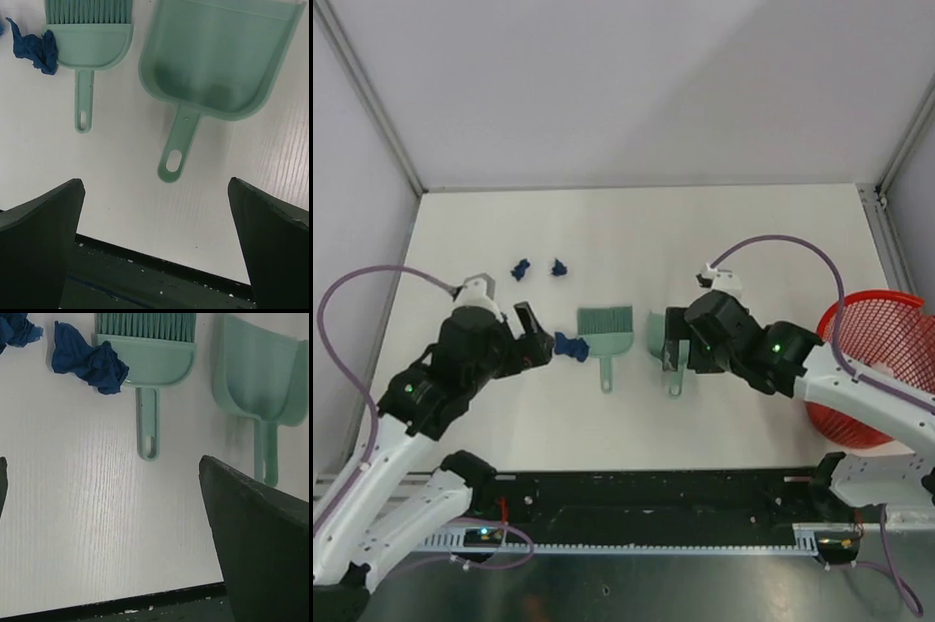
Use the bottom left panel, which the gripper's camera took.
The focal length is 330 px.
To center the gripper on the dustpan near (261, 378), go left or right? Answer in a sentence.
Relative to the gripper, the dustpan near (261, 378) is on the right.

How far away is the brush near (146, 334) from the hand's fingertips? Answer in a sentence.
The Euclidean distance from the gripper fingertips to the brush near (146, 334) is 24.2 centimetres.

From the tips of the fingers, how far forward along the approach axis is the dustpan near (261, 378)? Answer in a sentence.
The dustpan near (261, 378) lies ahead of the gripper tips, along the gripper axis, by 23.1 centimetres.

